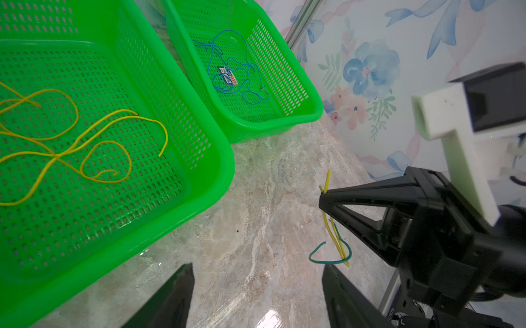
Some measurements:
**Question:** What's the offset between my fingertips and the small printed label, per axis of my own frame? No need to be exact. Don't use digits.
**Answer:** Left: seventy-two millimetres; up: sixty-seven millimetres; forward: four hundred twenty-three millimetres.

